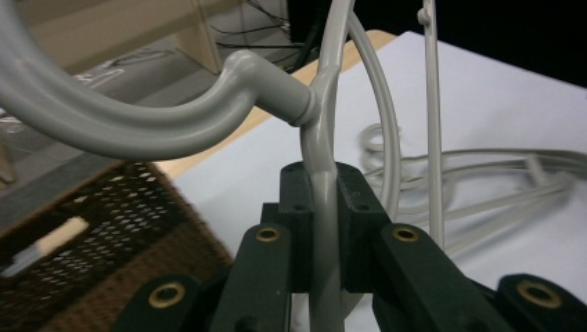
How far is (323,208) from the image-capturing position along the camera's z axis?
0.297 ft

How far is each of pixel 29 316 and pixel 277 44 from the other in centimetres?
175.1

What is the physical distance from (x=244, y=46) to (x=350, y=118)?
60.99 inches

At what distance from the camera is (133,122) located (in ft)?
0.217

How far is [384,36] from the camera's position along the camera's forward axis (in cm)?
67.0

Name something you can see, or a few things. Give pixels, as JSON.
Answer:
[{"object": "hanger", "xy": [326, 201]}]

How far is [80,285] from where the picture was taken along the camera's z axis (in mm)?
348

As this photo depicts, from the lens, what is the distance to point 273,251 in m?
0.065

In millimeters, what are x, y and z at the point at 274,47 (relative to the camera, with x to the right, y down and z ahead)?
(-112, -716, 1809)

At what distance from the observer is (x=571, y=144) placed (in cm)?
42.2

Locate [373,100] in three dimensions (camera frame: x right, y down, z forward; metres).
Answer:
(0.138, -0.114, 0.520)

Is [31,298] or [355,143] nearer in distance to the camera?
[31,298]

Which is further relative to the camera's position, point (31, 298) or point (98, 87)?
point (98, 87)

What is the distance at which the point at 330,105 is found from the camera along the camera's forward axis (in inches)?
4.00

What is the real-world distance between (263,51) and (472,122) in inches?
60.31

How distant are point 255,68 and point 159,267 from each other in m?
0.345

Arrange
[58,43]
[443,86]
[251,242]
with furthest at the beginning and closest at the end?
[58,43] → [443,86] → [251,242]

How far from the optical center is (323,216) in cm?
9.0
